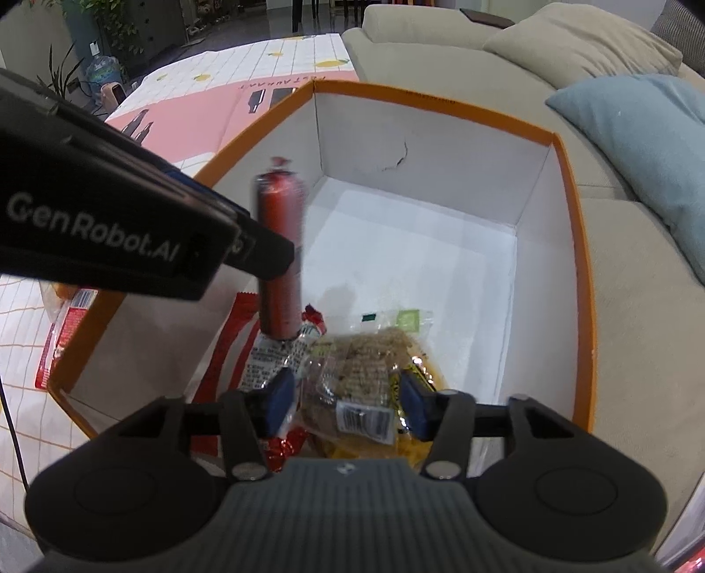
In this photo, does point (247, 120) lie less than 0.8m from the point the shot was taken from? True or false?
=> true
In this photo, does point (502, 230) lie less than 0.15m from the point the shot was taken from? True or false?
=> false
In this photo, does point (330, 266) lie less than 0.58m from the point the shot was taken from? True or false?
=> true
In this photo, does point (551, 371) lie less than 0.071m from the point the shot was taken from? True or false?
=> false
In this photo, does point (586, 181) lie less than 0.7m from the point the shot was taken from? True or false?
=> true
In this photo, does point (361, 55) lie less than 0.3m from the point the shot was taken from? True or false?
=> false
